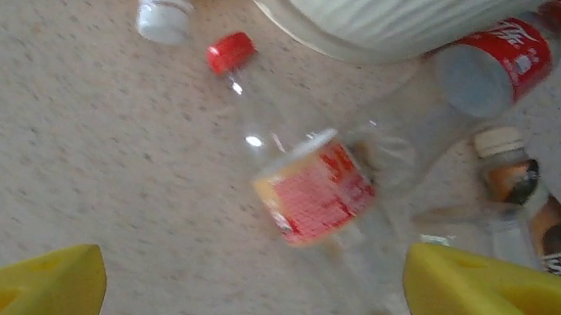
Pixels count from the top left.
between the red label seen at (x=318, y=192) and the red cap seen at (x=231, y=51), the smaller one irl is the red cap.
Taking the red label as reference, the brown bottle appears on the right side in the photo.
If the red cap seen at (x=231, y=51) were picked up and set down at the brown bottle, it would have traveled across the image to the right.
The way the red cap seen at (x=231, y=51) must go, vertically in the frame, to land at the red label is down.
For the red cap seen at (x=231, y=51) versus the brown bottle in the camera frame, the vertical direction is up.
